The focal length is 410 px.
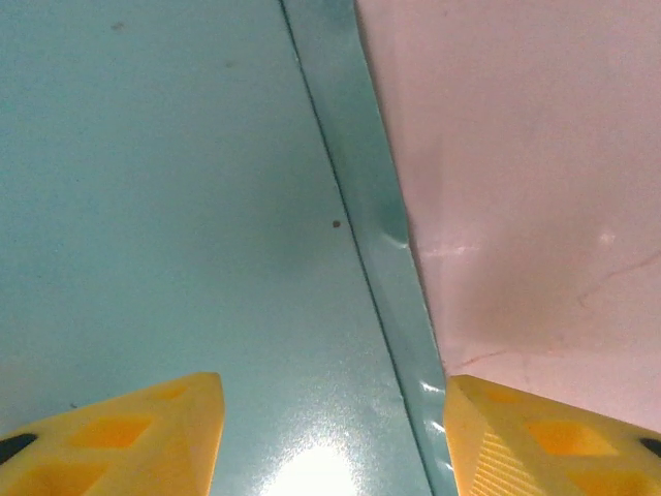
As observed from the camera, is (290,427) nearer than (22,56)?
No

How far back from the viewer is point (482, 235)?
0.265 ft

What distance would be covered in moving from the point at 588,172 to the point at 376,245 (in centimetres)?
4.2

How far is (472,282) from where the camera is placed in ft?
0.288

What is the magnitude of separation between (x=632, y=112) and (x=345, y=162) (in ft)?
0.158

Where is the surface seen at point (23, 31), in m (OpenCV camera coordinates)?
(-0.068, -0.048, 0.089)

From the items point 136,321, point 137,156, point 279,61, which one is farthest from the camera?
point 136,321

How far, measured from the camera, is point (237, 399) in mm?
146

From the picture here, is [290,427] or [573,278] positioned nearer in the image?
[573,278]

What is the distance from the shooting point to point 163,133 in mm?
93

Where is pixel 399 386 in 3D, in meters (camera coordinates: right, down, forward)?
(0.020, 0.040, 0.115)

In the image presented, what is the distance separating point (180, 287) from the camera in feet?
0.401

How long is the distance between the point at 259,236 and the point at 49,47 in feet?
0.206

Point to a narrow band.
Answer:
(367,226)

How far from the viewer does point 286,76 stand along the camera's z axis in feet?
0.252

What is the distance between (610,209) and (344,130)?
1.96 inches

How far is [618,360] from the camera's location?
8.7cm

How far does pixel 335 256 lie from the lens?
0.097 metres
